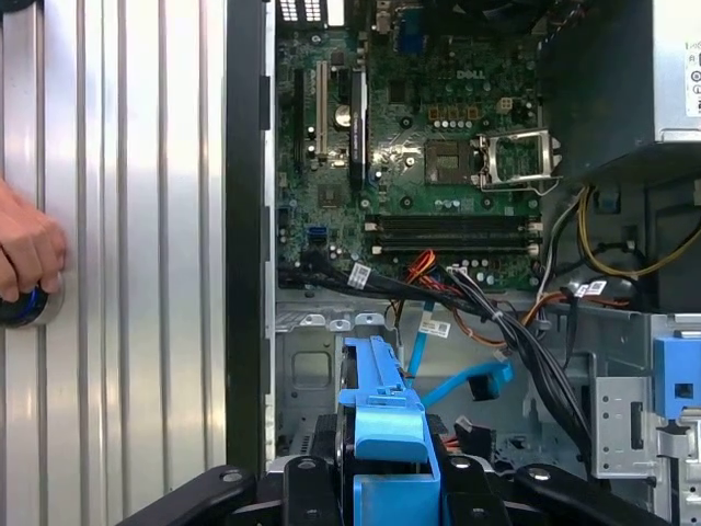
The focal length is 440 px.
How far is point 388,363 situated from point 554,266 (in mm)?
293

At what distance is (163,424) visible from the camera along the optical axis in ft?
1.371

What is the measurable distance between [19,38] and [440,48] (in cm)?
41.1

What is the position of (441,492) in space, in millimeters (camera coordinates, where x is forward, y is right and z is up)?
(102, 22, -53)

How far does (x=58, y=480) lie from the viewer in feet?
1.357

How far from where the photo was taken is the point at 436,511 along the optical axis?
103mm

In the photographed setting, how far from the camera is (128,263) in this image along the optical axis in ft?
1.373

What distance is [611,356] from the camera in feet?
0.968

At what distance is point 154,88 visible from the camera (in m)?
0.421

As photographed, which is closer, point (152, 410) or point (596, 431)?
point (596, 431)

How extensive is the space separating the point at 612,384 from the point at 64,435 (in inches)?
18.46

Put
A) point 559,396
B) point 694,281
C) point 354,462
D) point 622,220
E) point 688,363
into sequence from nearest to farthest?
point 354,462, point 688,363, point 559,396, point 694,281, point 622,220

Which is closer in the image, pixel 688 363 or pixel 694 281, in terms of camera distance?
pixel 688 363

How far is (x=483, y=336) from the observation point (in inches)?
16.23

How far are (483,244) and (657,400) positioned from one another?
0.594 feet

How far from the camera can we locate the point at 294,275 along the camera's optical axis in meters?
0.373

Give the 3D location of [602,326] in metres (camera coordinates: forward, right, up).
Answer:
(0.306, 0.181, -0.041)

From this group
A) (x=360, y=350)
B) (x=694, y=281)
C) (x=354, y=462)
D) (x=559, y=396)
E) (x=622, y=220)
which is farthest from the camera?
(x=622, y=220)

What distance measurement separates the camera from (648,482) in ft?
0.856

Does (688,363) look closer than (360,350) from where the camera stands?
No

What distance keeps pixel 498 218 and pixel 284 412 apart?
26.9cm

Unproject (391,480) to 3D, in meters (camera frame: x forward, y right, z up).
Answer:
(0.106, 0.011, -0.052)

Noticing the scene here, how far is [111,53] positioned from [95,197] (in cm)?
14.2
